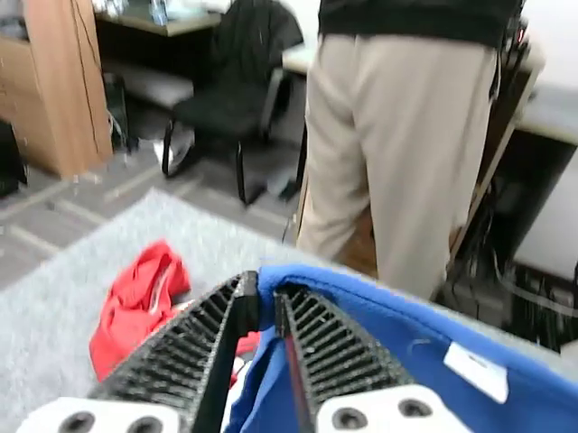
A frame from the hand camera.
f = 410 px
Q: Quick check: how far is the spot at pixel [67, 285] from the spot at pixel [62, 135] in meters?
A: 1.50 m
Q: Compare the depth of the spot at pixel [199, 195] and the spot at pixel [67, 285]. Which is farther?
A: the spot at pixel [199, 195]
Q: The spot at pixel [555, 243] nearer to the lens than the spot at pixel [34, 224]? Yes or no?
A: yes
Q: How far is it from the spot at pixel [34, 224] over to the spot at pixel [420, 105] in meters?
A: 1.68 m
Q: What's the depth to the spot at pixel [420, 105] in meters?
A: 0.71 m
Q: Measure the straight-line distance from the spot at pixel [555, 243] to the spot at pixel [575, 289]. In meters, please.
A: 0.19 m
